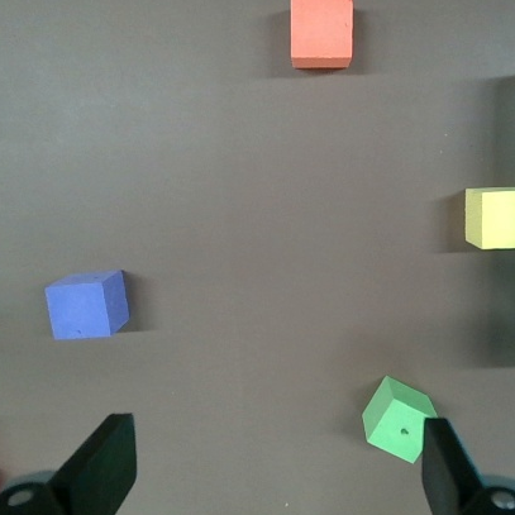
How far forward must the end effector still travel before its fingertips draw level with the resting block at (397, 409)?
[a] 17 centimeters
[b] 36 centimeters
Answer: b
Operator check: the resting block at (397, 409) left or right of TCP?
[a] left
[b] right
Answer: b
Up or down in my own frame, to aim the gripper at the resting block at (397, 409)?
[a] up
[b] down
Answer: b
